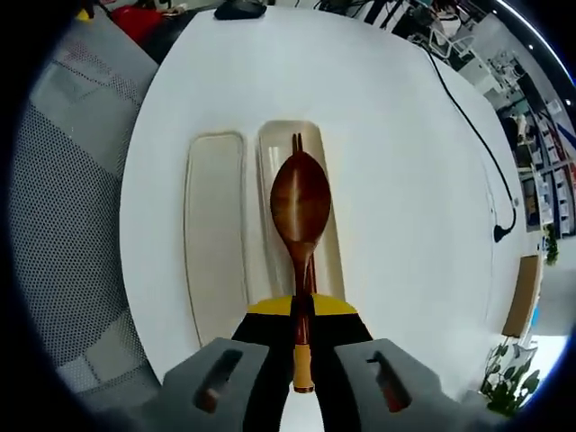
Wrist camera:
Estimate, in the real 3D scene, the distance from the spot at (441, 297) to the brown wooden spoon at (300, 200).
Answer: 230 millimetres
Estimate the camera's range to the open cutlery case at (270, 162).
Answer: 161 millimetres
How much farther off is the spot at (287, 135) than the brown wooden spoon at (300, 200)?
Answer: 47 millimetres
Which one is less deep in the scene, the spot at (424, 114) or the spot at (397, 304)?
Answer: the spot at (397, 304)
